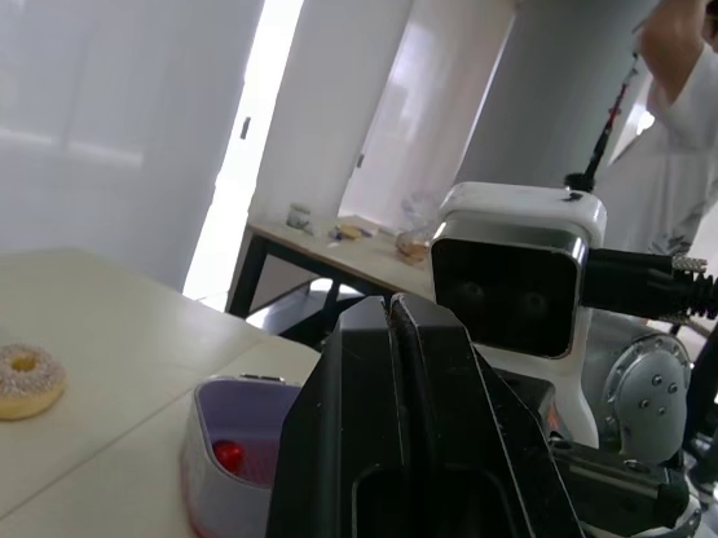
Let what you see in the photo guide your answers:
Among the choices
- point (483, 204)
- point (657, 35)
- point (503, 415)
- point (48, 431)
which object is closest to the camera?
point (503, 415)

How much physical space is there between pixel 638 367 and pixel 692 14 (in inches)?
40.48

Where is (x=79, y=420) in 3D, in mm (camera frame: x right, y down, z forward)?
(-250, 136, 443)

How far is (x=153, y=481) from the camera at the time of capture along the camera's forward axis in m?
0.406

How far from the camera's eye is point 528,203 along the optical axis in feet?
0.477

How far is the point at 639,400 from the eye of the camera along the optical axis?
0.233 meters

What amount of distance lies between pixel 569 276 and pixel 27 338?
0.574 metres

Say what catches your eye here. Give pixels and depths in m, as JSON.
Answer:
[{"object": "colander", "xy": [203, 449], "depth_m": 0.356}]

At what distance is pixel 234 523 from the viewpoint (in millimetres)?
346

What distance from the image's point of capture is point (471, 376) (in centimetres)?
6.8

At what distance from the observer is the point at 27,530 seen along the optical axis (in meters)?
0.329

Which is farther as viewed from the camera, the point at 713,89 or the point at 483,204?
the point at 713,89

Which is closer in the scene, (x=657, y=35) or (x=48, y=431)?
(x=48, y=431)

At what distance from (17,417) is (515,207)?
45.0cm

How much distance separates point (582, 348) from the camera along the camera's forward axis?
16.2 centimetres

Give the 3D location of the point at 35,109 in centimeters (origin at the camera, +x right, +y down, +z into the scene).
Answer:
(-53.5, -26.5, 82.1)

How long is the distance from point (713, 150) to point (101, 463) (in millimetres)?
1142

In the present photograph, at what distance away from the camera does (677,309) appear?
0.138 m
